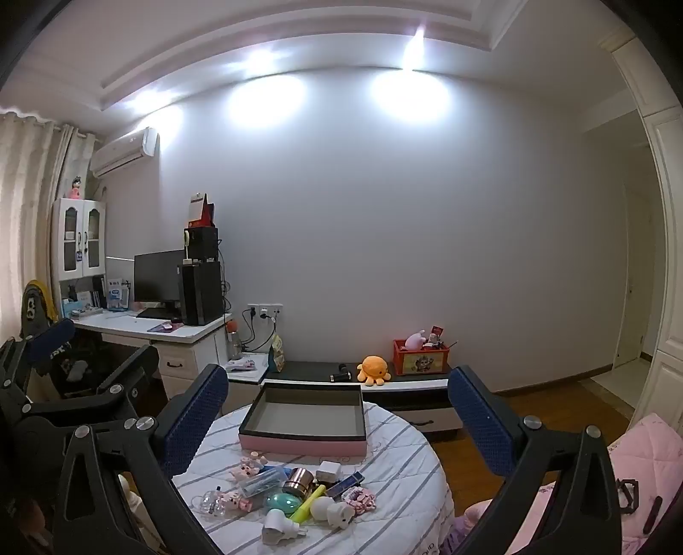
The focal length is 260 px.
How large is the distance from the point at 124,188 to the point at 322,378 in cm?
232.0

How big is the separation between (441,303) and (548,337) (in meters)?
1.098

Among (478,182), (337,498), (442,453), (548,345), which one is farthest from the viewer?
(548,345)

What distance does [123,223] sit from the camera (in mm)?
1696

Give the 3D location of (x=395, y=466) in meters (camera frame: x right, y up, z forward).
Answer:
(0.120, -0.351, 0.438)

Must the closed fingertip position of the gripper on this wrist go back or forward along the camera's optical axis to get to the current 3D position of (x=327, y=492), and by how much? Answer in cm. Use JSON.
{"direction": "forward", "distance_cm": 23.8}

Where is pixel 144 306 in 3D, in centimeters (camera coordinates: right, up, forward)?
(-154.2, -11.4, 170.8)

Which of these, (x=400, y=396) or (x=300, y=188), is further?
(x=300, y=188)

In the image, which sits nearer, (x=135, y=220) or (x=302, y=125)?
(x=302, y=125)

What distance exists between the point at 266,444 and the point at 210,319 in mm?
1181

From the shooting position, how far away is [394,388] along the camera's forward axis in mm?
1342

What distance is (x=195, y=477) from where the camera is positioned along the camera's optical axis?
0.370 m

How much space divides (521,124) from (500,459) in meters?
2.415

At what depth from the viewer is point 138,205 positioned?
1664 mm

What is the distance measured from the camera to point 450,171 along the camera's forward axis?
151.1cm

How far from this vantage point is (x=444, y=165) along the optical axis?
1.508 metres

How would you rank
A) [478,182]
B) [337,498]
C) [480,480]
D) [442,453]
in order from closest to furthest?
[337,498] < [480,480] < [442,453] < [478,182]

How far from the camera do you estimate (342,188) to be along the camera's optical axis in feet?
5.148

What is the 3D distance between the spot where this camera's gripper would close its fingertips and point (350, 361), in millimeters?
1648

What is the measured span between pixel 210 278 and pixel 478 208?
180.4cm

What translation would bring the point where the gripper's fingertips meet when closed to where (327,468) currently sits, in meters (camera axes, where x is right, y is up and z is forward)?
(-0.017, -0.296, 0.287)

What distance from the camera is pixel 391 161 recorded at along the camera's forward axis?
1527 mm

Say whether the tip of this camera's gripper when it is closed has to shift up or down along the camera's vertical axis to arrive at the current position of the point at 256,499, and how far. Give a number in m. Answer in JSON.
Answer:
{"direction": "down", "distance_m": 0.312}

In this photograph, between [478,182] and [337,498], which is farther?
[478,182]

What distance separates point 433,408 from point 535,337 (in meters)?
1.115

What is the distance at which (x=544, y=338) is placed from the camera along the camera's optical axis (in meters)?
1.624

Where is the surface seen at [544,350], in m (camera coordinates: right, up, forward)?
(1.721, -0.481, 1.637)
